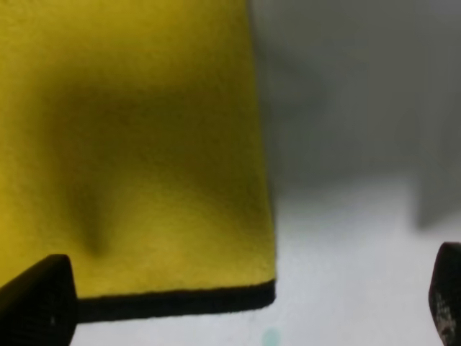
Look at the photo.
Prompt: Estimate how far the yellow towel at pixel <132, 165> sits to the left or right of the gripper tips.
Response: 35mm to the left, more or less.

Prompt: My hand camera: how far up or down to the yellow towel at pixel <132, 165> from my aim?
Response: The yellow towel at pixel <132, 165> is 26mm up.

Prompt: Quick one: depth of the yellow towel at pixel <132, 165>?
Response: Approximately 135mm.

